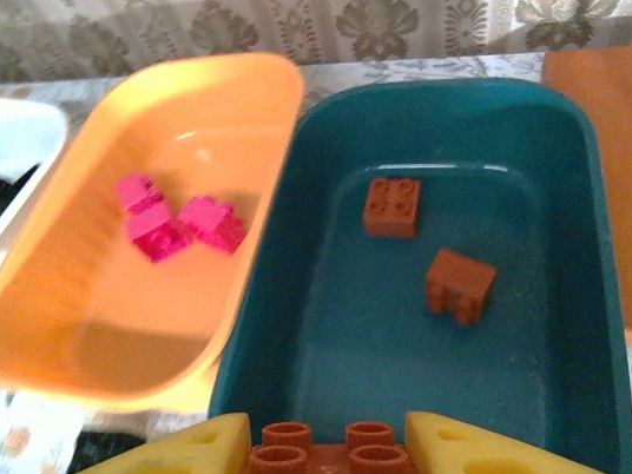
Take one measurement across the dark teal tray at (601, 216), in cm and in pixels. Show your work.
Real size ≈ 16.1 cm
Edge pixels: (260, 247), (618, 290)
Size in the image = √((618 - 260)² + (290 - 247)²) = 361 px
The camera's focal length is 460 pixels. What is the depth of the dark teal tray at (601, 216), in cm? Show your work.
Depth = focal length · real size / size in the image = 460 · 16.1 / 361 = 20.5 cm
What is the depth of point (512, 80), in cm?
25.6
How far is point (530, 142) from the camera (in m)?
0.270
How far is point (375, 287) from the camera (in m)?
0.281
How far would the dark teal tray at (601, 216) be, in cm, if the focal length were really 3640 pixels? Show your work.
Depth = focal length · real size / size in the image = 3640 · 16.1 / 361 = 162.3 cm
